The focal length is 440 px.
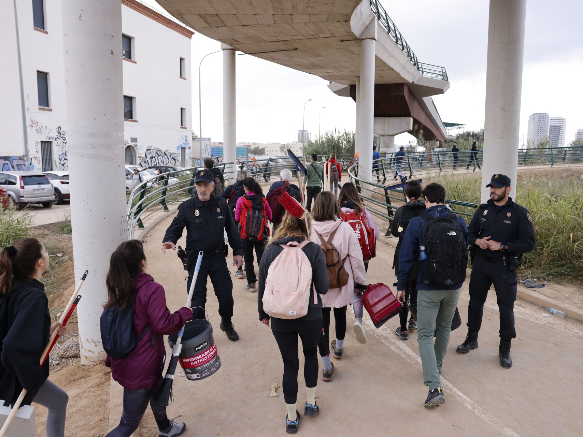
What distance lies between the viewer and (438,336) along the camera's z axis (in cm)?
425

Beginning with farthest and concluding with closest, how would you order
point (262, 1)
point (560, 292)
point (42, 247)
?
point (262, 1) > point (560, 292) > point (42, 247)

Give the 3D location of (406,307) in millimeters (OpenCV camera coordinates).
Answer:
(1451, 1128, 5528)

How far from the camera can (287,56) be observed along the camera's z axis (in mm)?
18968

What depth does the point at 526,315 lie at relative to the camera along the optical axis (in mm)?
6204

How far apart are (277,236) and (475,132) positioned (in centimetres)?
4422

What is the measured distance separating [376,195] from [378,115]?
54.9ft

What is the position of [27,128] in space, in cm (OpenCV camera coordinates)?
(-1521, -519, 2585)

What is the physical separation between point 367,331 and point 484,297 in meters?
1.58

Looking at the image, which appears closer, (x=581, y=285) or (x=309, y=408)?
(x=309, y=408)

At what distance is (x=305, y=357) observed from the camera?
12.1 ft

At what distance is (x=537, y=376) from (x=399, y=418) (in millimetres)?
1765

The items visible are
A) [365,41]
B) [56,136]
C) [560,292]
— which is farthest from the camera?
[56,136]

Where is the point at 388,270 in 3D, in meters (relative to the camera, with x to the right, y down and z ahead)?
(1.95, 1.05, 8.76)

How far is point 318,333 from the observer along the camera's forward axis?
361 centimetres

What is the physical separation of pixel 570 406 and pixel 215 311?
4543 millimetres

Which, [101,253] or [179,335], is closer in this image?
[179,335]

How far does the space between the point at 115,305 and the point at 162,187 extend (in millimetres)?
11144

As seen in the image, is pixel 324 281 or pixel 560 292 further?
pixel 560 292

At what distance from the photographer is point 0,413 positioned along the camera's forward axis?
276cm

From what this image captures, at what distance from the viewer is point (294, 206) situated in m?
3.61

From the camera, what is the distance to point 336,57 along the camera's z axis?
64.7 feet

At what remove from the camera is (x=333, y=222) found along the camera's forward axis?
170 inches
